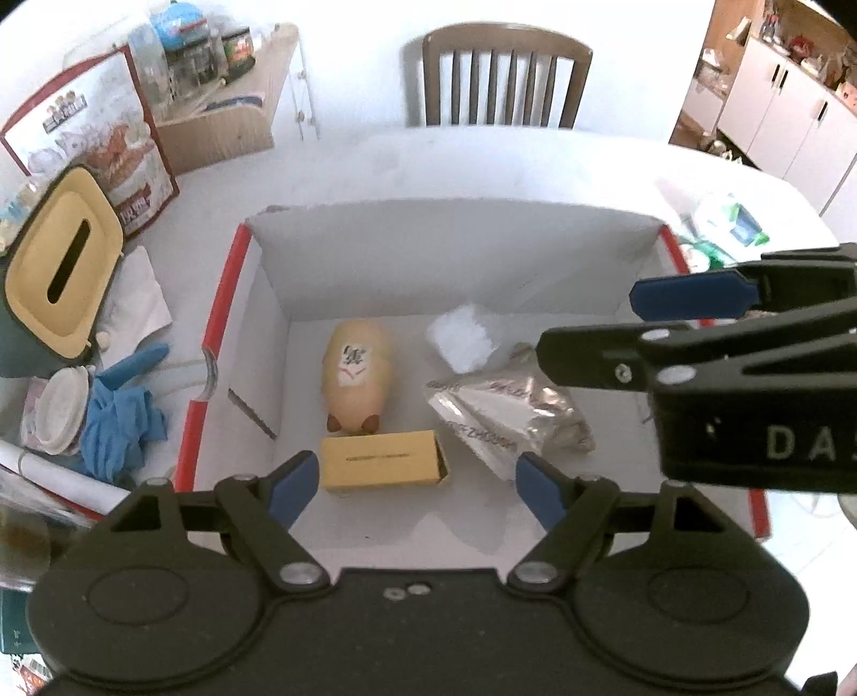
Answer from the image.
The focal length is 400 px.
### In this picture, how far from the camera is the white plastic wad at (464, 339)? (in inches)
9.8

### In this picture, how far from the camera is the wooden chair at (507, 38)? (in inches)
26.7

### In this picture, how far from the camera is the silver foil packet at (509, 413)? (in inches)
8.4

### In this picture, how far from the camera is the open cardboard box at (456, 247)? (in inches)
9.2

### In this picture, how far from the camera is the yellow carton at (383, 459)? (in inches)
8.3

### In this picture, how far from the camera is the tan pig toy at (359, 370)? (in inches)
8.6

